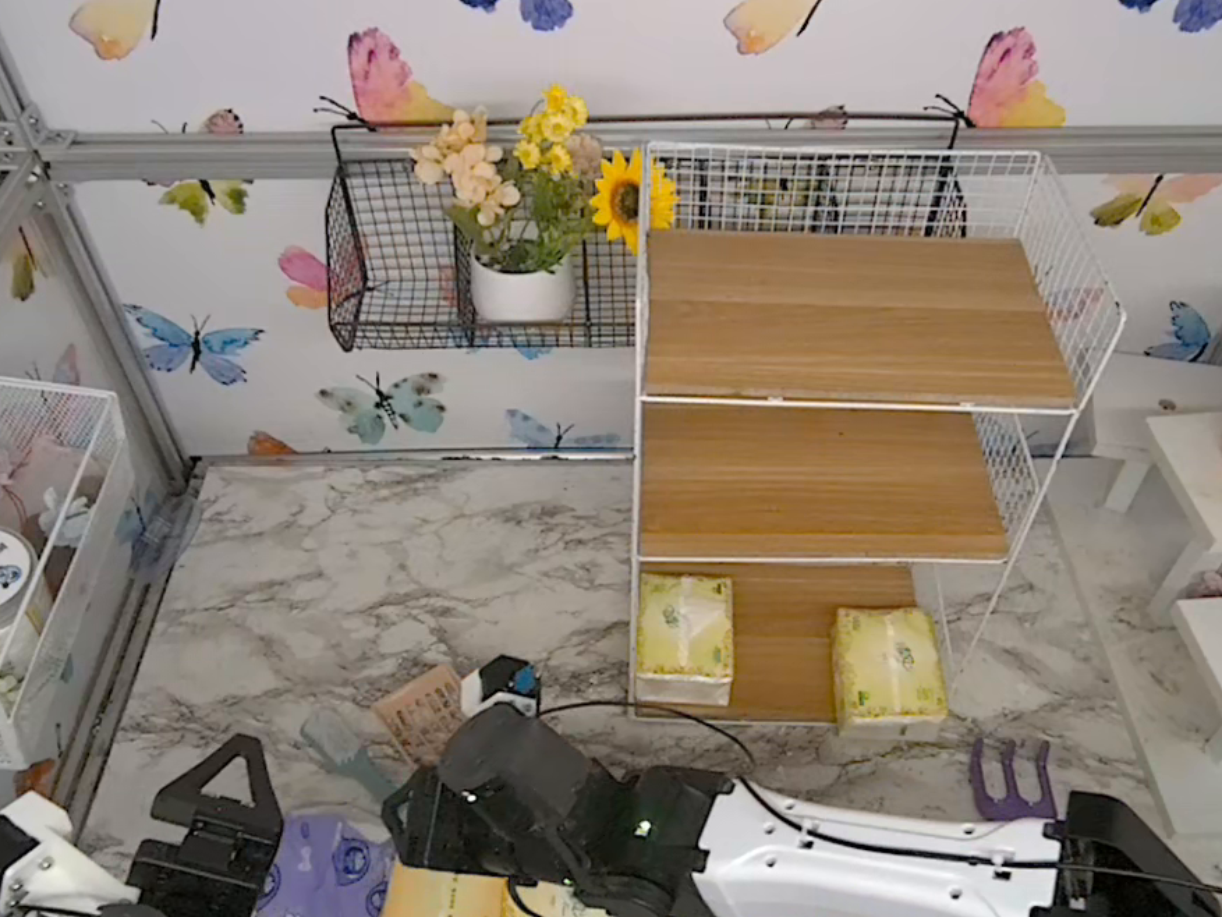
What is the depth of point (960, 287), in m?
0.78
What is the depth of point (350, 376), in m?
1.19
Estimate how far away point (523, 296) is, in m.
0.94
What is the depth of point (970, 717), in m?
1.02
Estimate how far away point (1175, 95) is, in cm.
92.9
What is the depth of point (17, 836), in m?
0.55
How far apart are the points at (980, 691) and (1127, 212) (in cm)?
49.0
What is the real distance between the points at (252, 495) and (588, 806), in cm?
75.7
